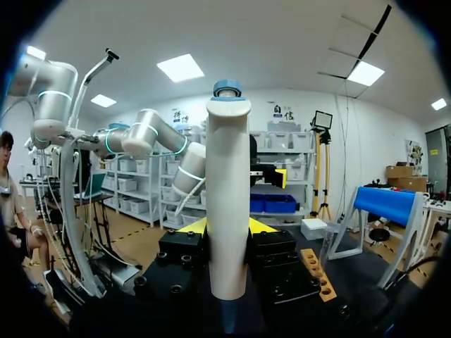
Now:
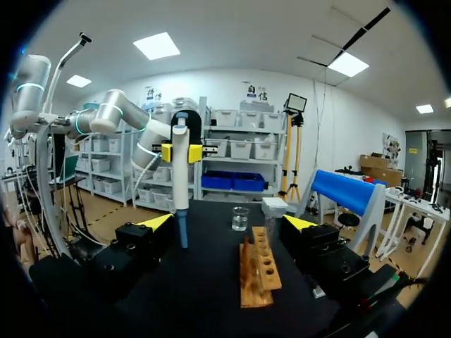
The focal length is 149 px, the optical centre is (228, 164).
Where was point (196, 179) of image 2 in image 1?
hidden
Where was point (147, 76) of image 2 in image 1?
[172, 98]
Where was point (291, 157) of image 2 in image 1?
[321, 176]
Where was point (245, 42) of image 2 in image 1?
[267, 61]
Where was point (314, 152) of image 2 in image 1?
[342, 169]
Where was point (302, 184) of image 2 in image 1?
[333, 203]
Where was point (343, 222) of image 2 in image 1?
[374, 238]
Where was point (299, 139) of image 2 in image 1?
[327, 157]
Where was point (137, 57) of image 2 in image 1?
[161, 79]
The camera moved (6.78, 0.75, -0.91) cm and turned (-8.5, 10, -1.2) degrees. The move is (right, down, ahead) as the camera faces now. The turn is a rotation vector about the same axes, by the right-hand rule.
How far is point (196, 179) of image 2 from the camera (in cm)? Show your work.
Match in image 1: hidden, so can't triangulate
Estimated depth ≈ 203.4 cm
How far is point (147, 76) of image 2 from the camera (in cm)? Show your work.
Match in image 1: (172, 98)
Lens distortion: too large to triangulate
Estimated depth ≈ 245.7 cm
